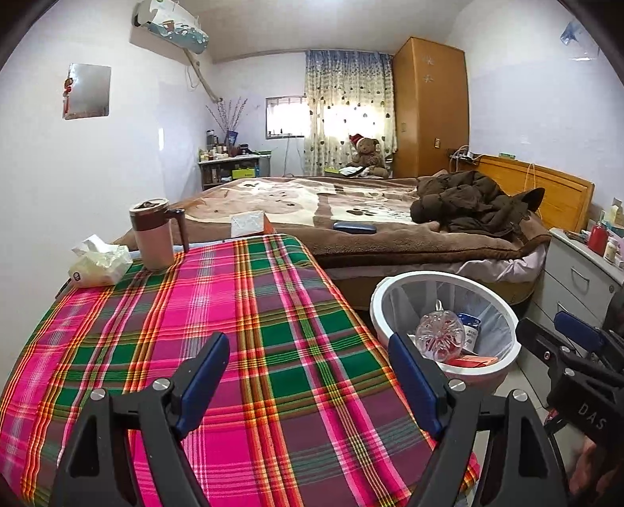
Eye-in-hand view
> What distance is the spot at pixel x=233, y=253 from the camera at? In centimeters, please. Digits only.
48.1
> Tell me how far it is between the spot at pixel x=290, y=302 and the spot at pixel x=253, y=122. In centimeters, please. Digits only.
274.9
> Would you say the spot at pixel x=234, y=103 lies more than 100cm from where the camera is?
Yes
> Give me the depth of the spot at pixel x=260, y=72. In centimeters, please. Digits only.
224.0
